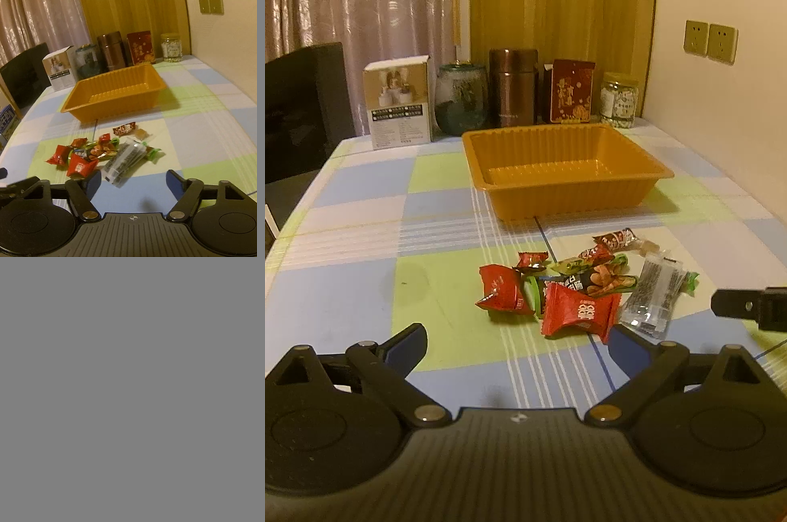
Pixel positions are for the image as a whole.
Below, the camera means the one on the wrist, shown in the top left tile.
Looking at this photo, what's the depth of the seaweed packet seen at (124,162)?
Options: 41.3 centimetres | 24.0 centimetres
Answer: 24.0 centimetres
Looking at this photo, what's the depth of point (12,75)?
Options: 151.4 centimetres | 73.4 centimetres
Answer: 73.4 centimetres
Looking at this photo, what's the depth of the snacks seen at (101,151)?
Options: 27.7 centimetres | 53.2 centimetres | 101.9 centimetres
Answer: 27.7 centimetres
